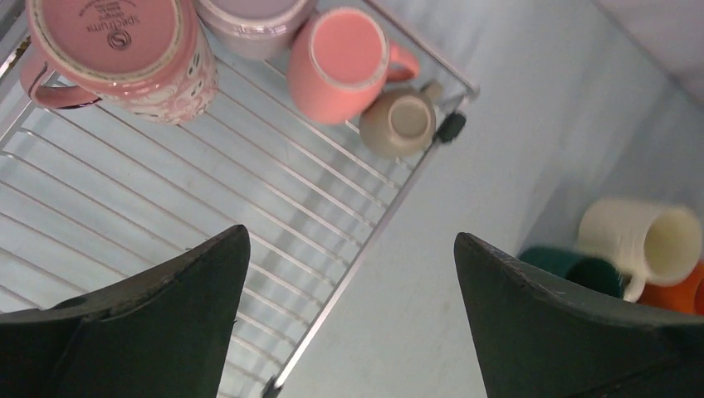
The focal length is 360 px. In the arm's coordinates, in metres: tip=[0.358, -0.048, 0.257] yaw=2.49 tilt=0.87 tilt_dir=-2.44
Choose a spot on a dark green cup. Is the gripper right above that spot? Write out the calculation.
Dark green cup: at (590, 271)
Where the gripper would land: (298, 208)
Offset right in the image ≈ 0.333 m
Offset up in the image ≈ -0.078 m
Image right, in the arm's axes = (cos(yaw), sin(yaw)) = (cos(2.49), sin(2.49)) = (-0.795, 0.606)
Image up, in the arm's axes = (-sin(yaw), cos(yaw)) = (-0.606, -0.795)
Move = offset right * image right + offset up * image up = 0.333 * (-0.795, 0.606) + (-0.078) * (-0.606, -0.795) = (-0.217, 0.264) m
New position = tip + move = (0.358, -0.048) + (-0.217, 0.264) = (0.141, 0.216) m
Distance to move = sqrt((-0.217)^2 + 0.264^2) = 0.342 m
Lined up (within 0.02 m)? 0.342 >= 0.02, so no
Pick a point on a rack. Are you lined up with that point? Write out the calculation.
Rack: at (123, 186)
Where the gripper would land: (298, 208)
Offset right in the image ≈ -0.171 m
Offset up in the image ≈ 0.024 m
Image right, in the arm's axes = (cos(yaw), sin(yaw)) = (cos(2.49), sin(2.49)) = (-0.795, 0.606)
Image up, in the arm's axes = (-sin(yaw), cos(yaw)) = (-0.606, -0.795)
Move = offset right * image right + offset up * image up = -0.171 * (-0.795, 0.606) + 0.024 * (-0.606, -0.795) = (0.121, -0.123) m
New position = tip + move = (0.358, -0.048) + (0.121, -0.123) = (0.479, -0.171) m
Distance to move = sqrt(0.121^2 + (-0.123)^2) = 0.173 m
Lined up (within 0.02 m)? 0.173 >= 0.02, so no
